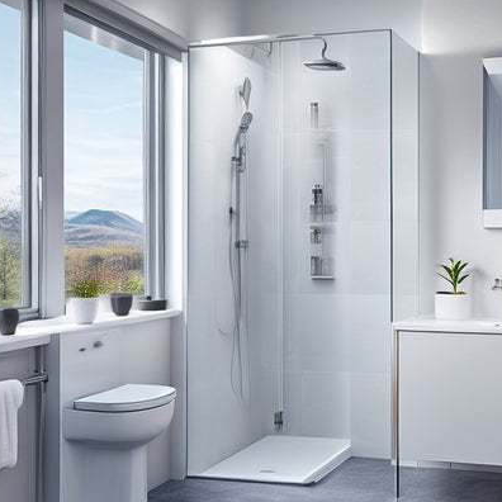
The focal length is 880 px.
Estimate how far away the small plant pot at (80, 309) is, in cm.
354.5
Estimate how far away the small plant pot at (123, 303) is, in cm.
386.5
